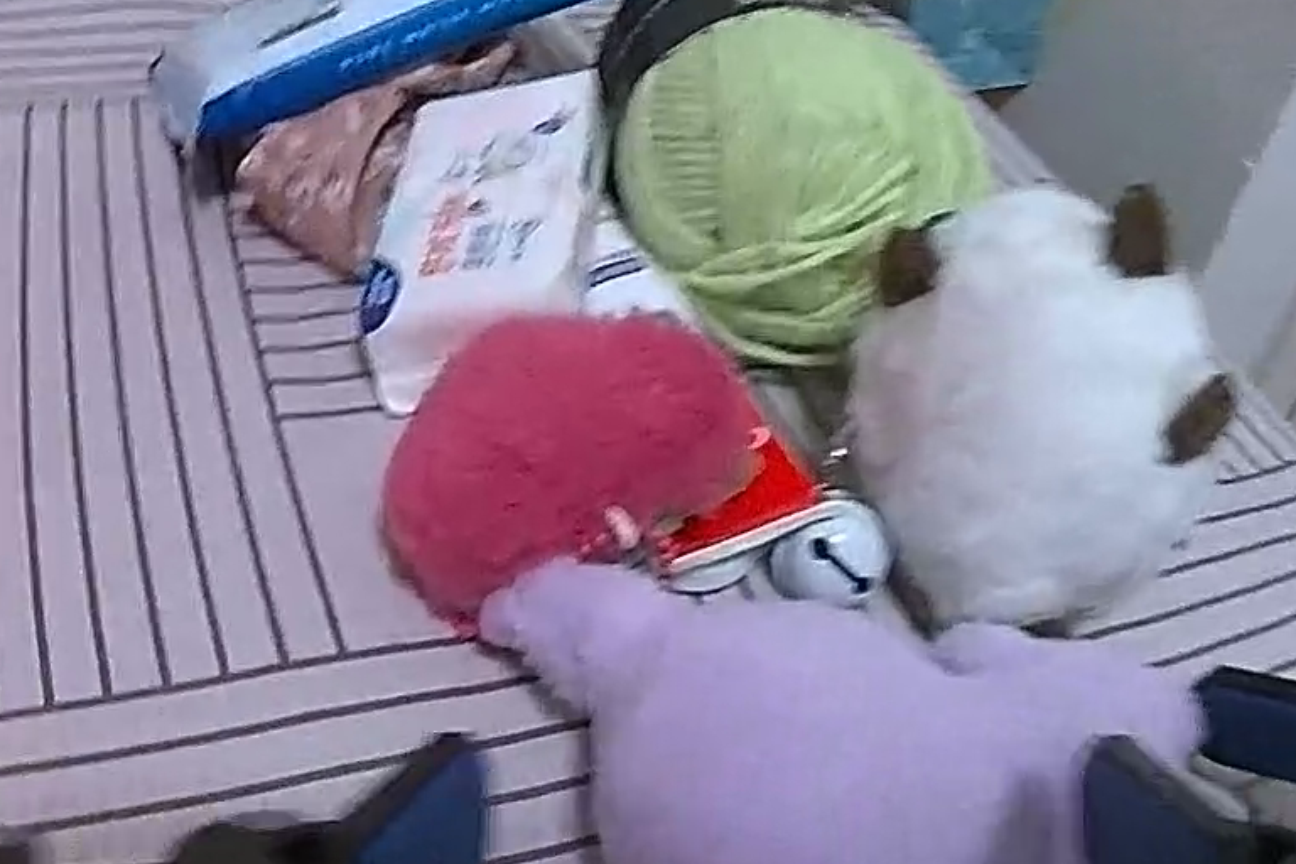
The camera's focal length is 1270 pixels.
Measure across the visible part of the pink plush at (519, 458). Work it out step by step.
True span ≈ 6.6 cm
Opposite edges: (381, 528), (722, 357)
Apparent span = √((722 − 381)² + (528 − 357)²) = 381 px
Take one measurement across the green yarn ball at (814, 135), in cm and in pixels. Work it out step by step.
True span ≈ 7.5 cm
Opposite edges: (681, 286), (902, 37)
Apparent span = √((902 − 681)² + (286 − 37)²) = 333 px
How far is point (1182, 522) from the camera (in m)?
0.23
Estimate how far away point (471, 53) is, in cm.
29.8
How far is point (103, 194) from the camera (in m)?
0.27
